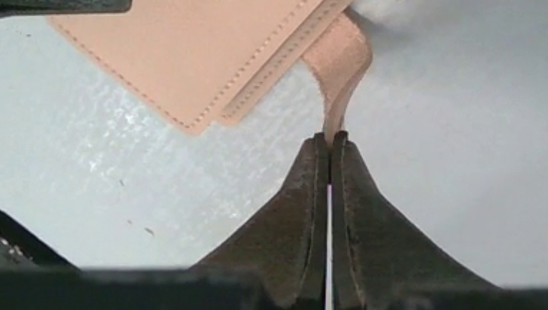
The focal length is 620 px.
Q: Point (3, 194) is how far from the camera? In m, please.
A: 0.29 metres
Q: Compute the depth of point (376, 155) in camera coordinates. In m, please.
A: 0.20 metres
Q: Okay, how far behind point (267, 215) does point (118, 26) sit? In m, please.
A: 0.09 metres
